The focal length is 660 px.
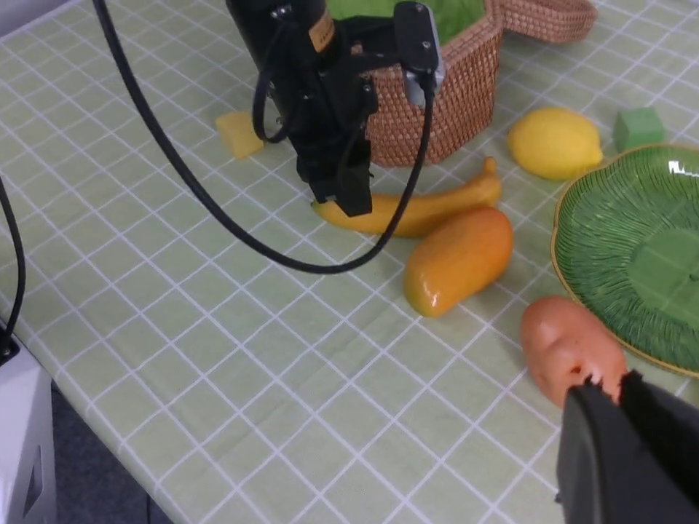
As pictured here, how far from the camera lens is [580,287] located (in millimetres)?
558

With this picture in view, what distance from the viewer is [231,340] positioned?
0.574 m

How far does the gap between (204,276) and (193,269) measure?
0.59 inches

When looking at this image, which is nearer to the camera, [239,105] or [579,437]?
[579,437]

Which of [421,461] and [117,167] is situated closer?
[421,461]

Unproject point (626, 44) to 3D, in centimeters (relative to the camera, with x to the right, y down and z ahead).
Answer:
(32.9, -25.8, 79.3)

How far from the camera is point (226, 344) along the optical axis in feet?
1.878

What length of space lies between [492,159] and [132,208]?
1.217 ft

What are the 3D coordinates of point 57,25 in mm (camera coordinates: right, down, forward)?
(-405, -328, 929)

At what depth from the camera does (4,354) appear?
0.587m

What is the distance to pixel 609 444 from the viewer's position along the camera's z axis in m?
0.090

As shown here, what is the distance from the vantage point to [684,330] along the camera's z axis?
1.774 feet

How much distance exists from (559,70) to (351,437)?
0.505 meters

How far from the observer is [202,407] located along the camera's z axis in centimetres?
53.7

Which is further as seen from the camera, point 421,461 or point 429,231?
point 429,231

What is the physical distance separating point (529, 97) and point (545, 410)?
1.254 ft

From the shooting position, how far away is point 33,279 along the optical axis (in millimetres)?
640
